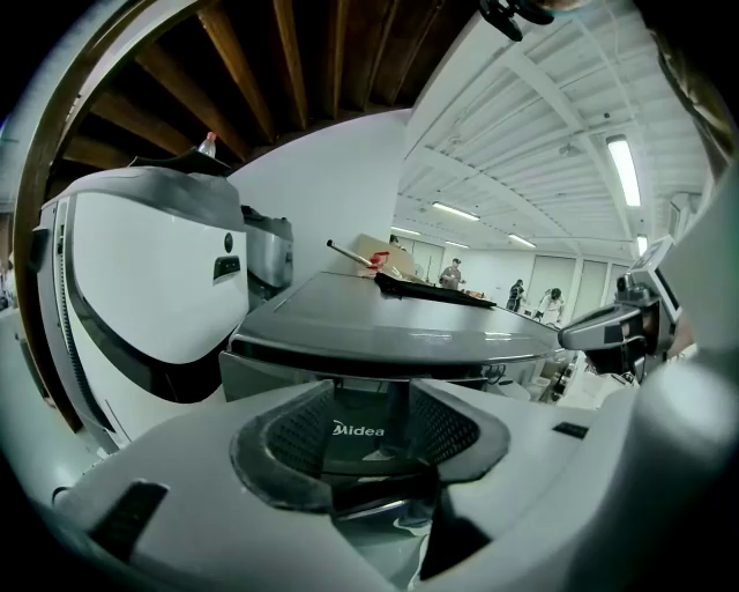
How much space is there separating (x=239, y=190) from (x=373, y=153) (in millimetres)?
1177

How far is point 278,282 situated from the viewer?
951mm

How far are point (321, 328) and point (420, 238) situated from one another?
4.758m

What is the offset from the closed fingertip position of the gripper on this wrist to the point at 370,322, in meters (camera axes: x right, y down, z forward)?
(-0.008, -0.024, 0.082)

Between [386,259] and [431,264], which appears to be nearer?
[386,259]

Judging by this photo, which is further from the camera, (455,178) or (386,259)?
(455,178)

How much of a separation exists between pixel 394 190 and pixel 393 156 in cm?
32.0

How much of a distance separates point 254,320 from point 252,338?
2.7 cm

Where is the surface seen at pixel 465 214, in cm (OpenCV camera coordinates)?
(200.3, -170.6, 320.8)

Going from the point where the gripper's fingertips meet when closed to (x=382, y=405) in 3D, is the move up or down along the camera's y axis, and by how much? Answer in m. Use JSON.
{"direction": "down", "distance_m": 0.019}

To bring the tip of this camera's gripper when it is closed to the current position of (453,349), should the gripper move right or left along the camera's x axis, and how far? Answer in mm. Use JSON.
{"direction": "right", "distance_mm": 68}

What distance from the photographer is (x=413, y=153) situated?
6.298 ft

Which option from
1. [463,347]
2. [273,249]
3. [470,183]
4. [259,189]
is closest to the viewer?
[463,347]

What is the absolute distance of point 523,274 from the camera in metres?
4.432

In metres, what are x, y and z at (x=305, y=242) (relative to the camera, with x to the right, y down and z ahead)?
(-0.549, -0.451, 1.388)

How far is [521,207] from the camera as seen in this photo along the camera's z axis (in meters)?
2.449

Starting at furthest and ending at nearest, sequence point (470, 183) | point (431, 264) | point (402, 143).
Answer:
point (431, 264)
point (470, 183)
point (402, 143)

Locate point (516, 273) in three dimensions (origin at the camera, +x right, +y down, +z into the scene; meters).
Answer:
(4.575, -0.695, 4.506)

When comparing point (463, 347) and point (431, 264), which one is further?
point (431, 264)

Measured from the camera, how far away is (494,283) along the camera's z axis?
4715 millimetres

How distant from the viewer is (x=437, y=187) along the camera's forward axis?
2.814 m

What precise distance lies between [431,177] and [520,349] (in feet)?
10.567

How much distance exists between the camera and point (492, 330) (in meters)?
0.227

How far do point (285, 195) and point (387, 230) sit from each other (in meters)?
0.921

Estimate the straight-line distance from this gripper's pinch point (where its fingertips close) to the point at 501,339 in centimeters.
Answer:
18.1

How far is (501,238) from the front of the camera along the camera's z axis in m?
4.158

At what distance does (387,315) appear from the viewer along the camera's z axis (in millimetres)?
228
